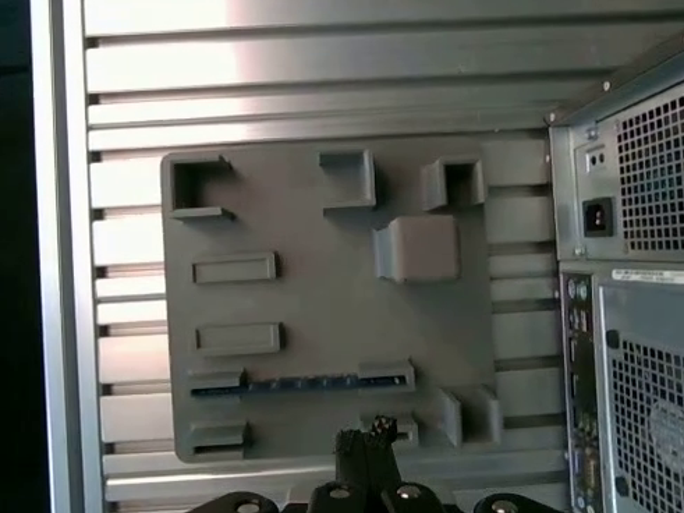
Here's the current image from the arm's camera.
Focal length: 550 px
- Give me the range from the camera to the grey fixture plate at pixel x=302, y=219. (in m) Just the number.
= 0.37
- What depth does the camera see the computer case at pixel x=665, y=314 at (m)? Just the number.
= 0.26
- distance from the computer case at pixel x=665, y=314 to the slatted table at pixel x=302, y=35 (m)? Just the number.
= 0.28
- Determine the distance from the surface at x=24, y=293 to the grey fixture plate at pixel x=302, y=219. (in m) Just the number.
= 1.04
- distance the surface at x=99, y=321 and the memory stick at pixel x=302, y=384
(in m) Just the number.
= 0.15
